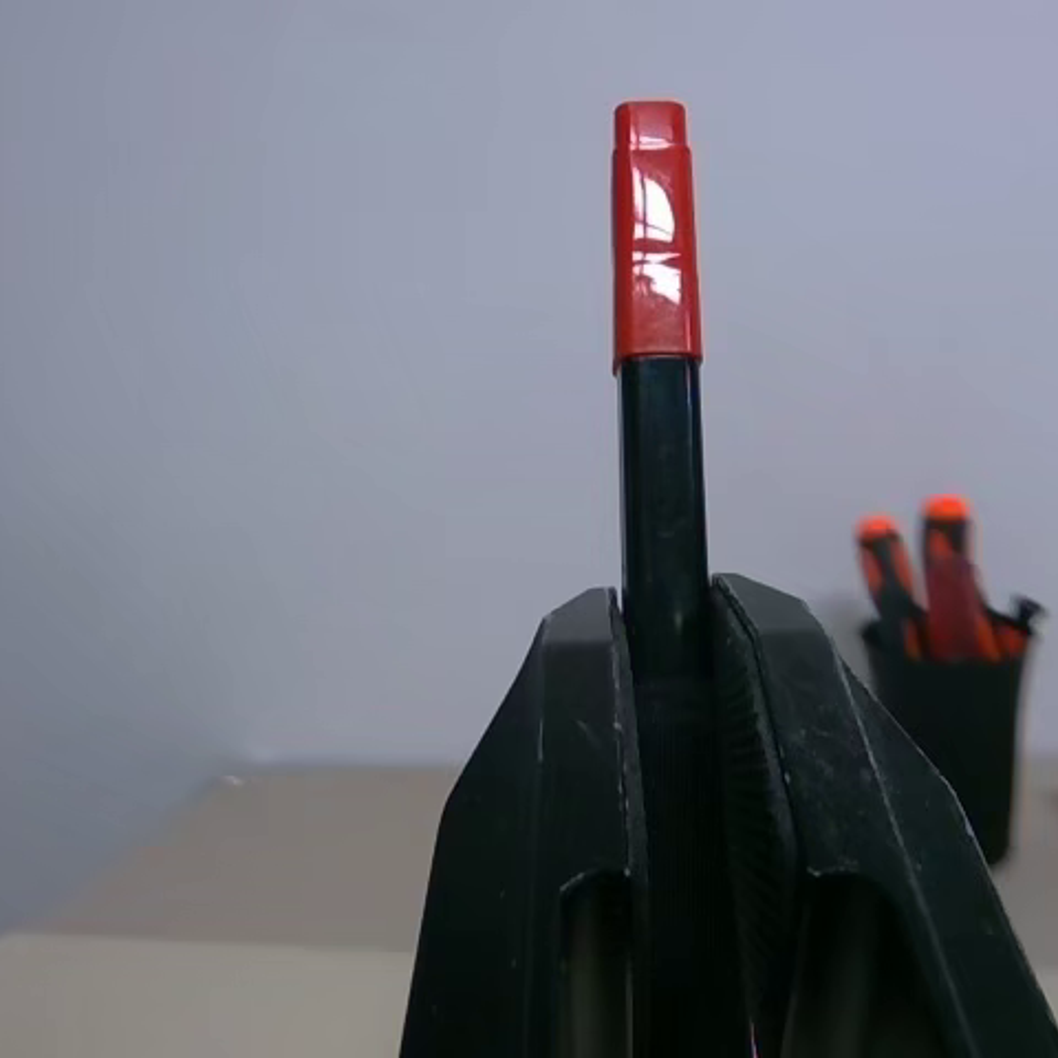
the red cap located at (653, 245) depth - 4 inches.
